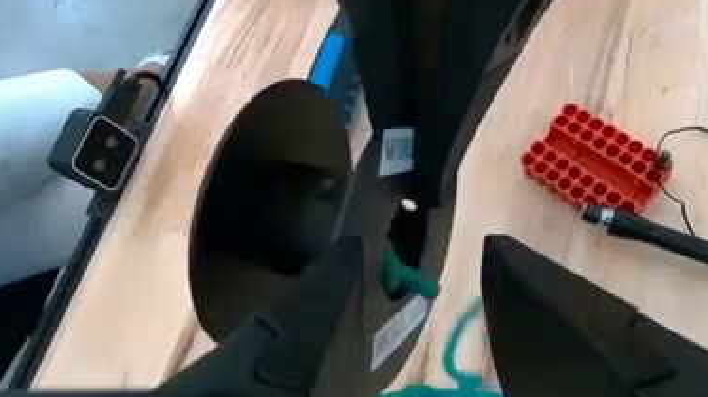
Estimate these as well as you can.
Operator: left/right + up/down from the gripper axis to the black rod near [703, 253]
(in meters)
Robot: Right by 0.152 meters; down by 0.086 meters
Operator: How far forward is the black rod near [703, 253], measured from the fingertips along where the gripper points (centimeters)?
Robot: ~15.9 centimeters
